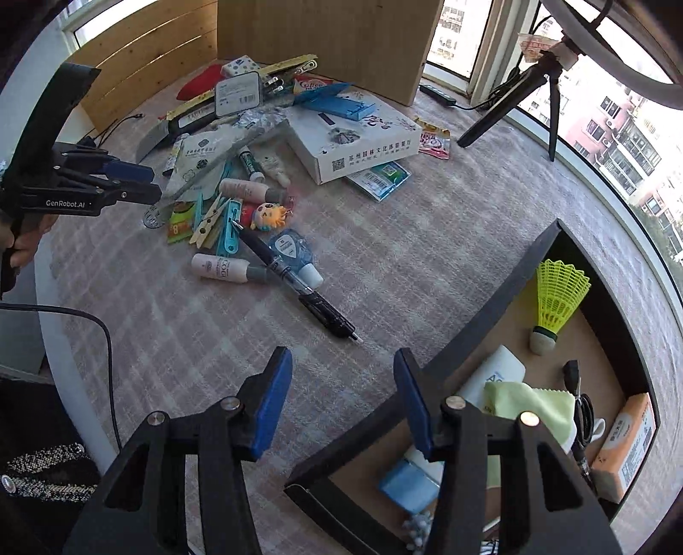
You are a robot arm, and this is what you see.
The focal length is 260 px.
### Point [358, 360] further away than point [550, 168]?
No

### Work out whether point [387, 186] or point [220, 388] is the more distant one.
point [387, 186]

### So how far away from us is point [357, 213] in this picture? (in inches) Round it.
9

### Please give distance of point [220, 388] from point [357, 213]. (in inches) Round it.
8

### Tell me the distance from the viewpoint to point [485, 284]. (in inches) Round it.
8

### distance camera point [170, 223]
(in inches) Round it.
9

